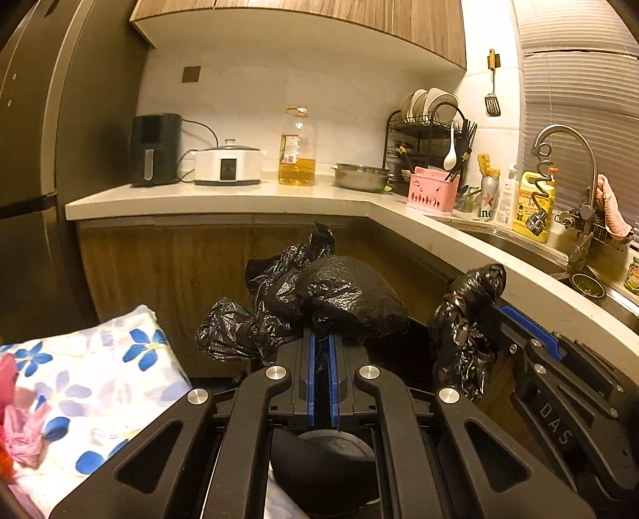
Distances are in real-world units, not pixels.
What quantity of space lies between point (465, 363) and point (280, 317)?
4.11 inches

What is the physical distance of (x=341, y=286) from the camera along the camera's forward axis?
109 millimetres

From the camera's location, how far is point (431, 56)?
838 millimetres

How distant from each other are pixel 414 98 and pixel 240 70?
837mm

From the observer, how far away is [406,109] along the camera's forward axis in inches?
39.93

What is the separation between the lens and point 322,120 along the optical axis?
115.3 cm

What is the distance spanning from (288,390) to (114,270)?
84.9cm

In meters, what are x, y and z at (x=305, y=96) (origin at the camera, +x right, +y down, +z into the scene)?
(-0.070, -0.812, 1.084)

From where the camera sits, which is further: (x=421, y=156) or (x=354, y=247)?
(x=421, y=156)

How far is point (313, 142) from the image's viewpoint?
100.0 cm

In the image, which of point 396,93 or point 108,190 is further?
point 396,93

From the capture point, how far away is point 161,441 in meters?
0.045

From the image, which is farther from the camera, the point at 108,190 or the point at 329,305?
the point at 108,190

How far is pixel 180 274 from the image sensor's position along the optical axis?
0.694 metres

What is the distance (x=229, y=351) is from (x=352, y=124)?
1330 mm

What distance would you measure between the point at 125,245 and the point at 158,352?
19.77 inches

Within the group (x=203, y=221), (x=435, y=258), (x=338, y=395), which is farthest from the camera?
(x=203, y=221)

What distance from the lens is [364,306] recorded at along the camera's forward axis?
103 millimetres

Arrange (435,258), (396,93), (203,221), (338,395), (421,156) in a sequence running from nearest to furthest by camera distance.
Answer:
(338,395), (435,258), (203,221), (421,156), (396,93)

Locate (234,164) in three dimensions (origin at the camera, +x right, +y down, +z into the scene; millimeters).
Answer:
(-303, -340, 834)

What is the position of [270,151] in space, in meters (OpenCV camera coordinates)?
(-0.238, -0.520, 1.139)

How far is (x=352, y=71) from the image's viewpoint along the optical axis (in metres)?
1.083
